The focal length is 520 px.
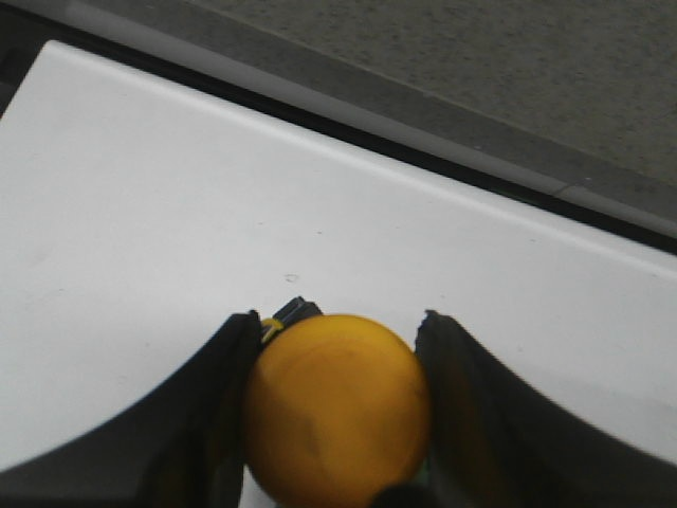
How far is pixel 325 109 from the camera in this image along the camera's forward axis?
39.2 centimetres

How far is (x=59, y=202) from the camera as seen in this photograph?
356 mm

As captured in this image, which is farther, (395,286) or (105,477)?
(395,286)

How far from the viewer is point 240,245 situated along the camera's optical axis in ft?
1.223

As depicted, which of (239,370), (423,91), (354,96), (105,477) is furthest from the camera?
(354,96)

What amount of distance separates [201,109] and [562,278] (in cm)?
31.2

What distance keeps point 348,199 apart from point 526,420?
327mm

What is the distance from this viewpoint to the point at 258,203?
1.263 feet

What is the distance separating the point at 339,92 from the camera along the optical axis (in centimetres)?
35.2

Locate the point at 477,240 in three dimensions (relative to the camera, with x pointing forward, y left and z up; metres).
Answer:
(0.411, -0.109, -0.008)

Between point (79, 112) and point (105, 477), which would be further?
point (79, 112)

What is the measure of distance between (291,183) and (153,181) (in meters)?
0.099

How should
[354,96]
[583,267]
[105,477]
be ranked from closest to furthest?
1. [105,477]
2. [354,96]
3. [583,267]

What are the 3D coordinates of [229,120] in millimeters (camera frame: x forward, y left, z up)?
(400, 85, 85)

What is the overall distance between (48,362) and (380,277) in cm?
22.6

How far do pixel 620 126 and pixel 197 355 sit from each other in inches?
13.38

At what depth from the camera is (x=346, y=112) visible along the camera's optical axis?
384 millimetres

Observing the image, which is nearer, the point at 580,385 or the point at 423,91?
the point at 423,91

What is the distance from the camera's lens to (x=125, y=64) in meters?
0.399

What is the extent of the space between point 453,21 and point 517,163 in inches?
4.22

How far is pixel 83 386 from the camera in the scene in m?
0.326

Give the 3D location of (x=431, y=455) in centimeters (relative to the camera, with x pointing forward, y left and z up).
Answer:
(11.0, -1.9, -4.8)

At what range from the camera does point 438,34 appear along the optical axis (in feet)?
1.119
